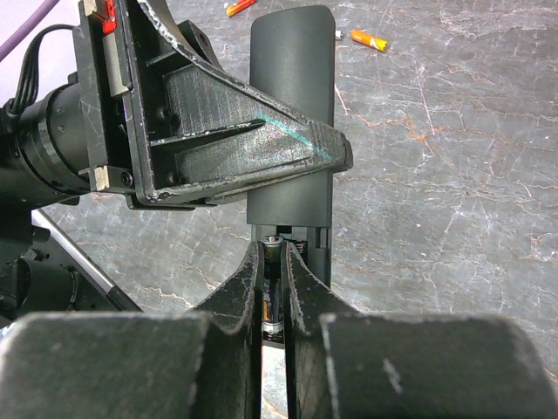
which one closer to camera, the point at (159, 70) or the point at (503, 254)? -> The point at (159, 70) is closest.
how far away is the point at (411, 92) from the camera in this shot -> Somewhere near 347 mm.
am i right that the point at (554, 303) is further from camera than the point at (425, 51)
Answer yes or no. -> No
